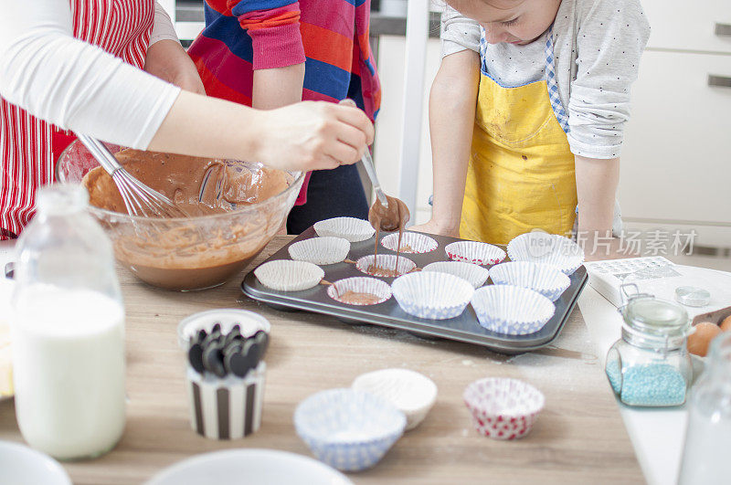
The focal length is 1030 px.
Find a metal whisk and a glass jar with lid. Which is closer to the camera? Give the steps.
Metal whisk: at (132, 185), depth ≈ 101.6 cm
Glass jar with lid: at (651, 353), depth ≈ 85.8 cm
Depths: 85.8 < 101.6
Closer to the camera: glass jar with lid
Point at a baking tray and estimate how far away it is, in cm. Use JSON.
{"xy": [397, 315], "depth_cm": 95.3}
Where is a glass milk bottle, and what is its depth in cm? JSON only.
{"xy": [68, 330], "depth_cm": 74.1}
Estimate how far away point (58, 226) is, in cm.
73.6
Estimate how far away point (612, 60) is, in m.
1.17
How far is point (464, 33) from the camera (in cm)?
135.1
